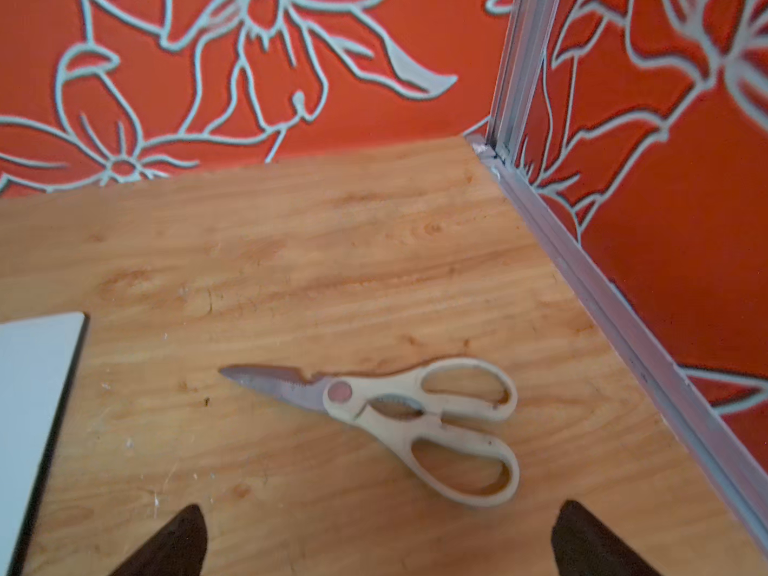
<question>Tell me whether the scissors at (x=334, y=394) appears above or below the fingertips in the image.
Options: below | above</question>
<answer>above</answer>
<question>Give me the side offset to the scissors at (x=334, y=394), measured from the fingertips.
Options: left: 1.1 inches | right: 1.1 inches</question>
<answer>left: 1.1 inches</answer>
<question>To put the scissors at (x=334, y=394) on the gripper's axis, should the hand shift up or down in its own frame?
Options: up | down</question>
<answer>down</answer>
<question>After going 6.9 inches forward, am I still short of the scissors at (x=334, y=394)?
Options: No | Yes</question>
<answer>No</answer>
